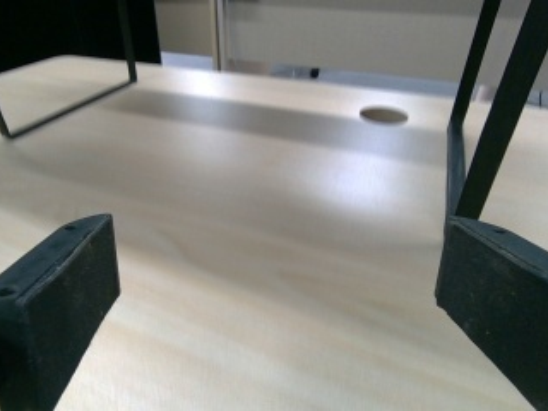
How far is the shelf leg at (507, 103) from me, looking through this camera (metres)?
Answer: 0.168
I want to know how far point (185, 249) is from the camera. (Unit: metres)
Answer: 0.279
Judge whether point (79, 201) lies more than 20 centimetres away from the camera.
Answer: yes
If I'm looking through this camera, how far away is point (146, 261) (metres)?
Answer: 0.266
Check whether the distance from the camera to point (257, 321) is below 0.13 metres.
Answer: no
